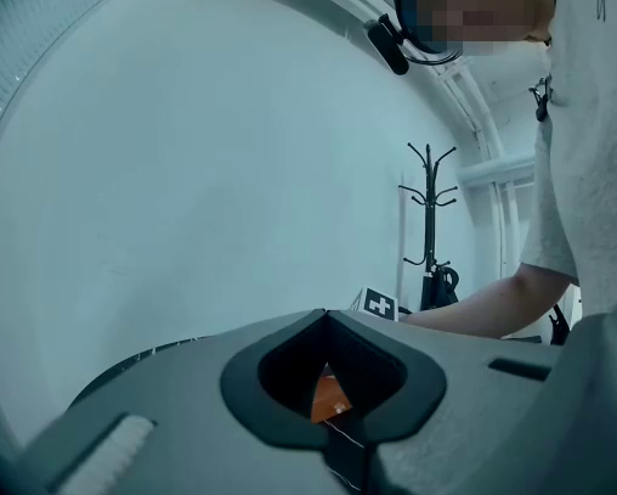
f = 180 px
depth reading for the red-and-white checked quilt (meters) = Not found.
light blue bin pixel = Not in this picture.
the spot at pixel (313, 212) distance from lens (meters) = 0.750
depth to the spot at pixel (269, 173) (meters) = 0.665
